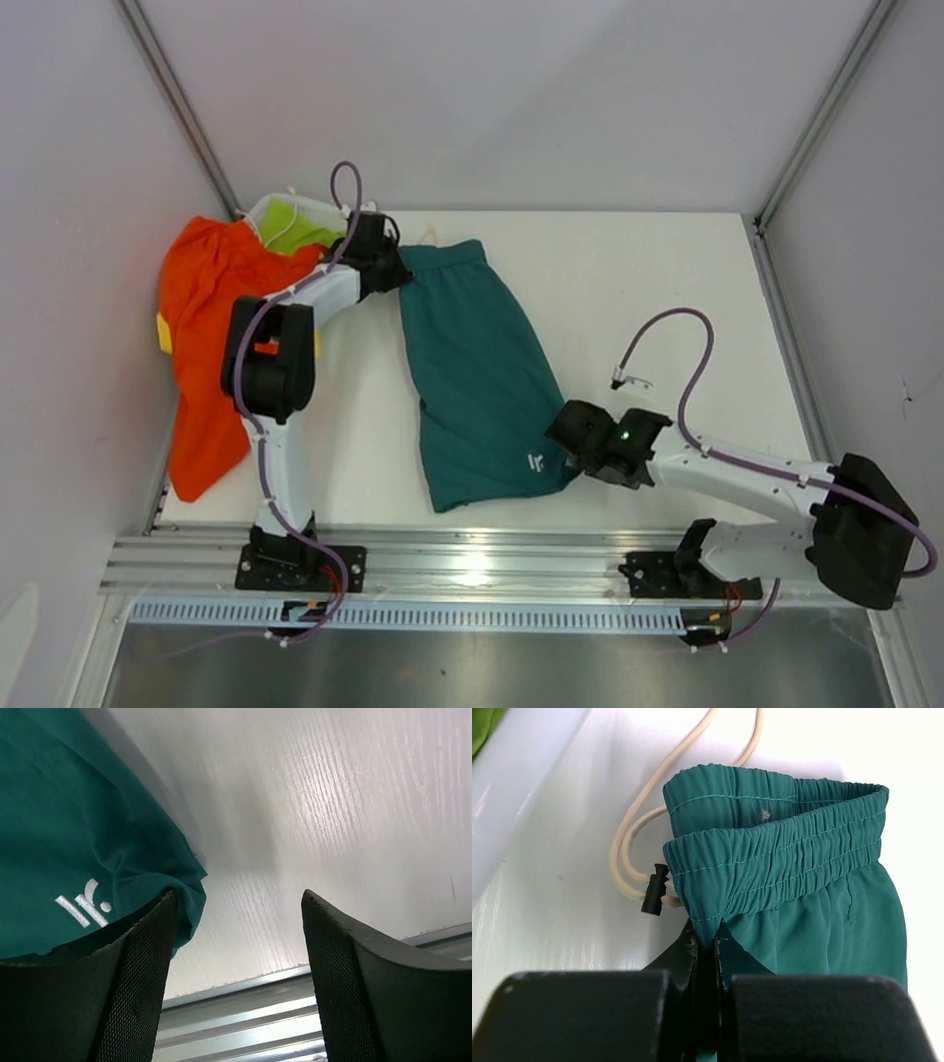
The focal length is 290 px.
Say whether the small white logo at (82, 905) is less than 25 centimeters from the pincer tips. Format: JSON -> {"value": true}
